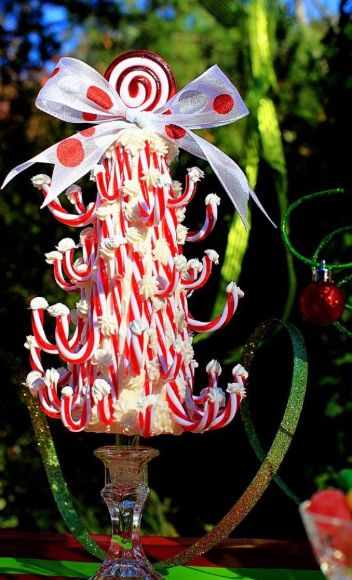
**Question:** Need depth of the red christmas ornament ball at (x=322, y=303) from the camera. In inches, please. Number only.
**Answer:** 29.9

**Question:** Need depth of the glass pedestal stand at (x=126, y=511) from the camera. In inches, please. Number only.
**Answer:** 32.2

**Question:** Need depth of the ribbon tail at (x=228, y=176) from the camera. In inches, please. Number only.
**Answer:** 33.6

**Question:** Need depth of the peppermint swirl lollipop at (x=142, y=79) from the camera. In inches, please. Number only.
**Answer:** 33.0

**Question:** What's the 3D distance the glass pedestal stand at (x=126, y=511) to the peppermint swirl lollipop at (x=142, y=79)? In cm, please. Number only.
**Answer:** 31.9

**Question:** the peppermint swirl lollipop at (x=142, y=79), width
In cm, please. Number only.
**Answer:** 5.2

